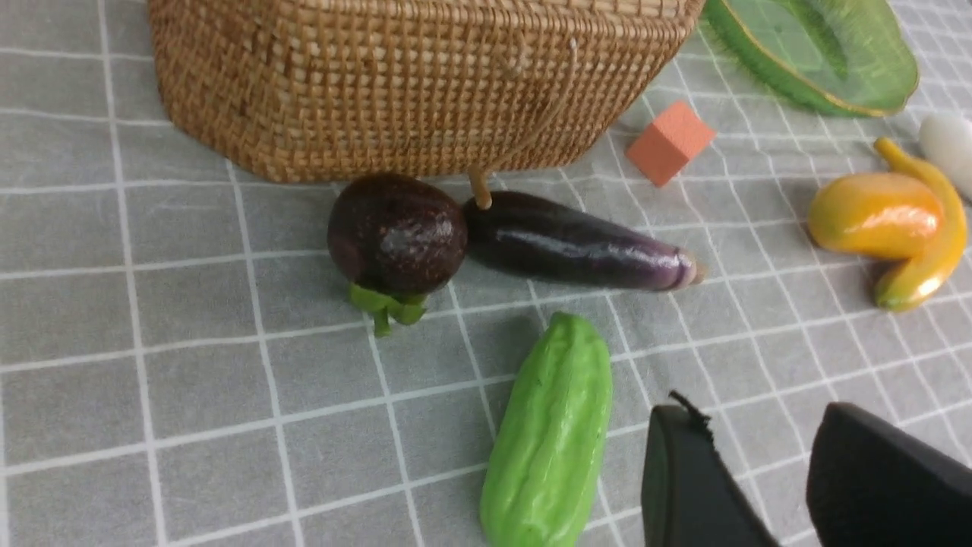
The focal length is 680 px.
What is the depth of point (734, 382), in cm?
41.3
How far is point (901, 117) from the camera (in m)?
0.633
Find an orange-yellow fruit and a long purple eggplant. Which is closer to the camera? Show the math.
Orange-yellow fruit: at (875, 215), depth ≈ 45.5 cm
Long purple eggplant: at (538, 240), depth ≈ 34.3 cm
Depths: 34.3 < 45.5
Closer: long purple eggplant
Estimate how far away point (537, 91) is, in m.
0.326
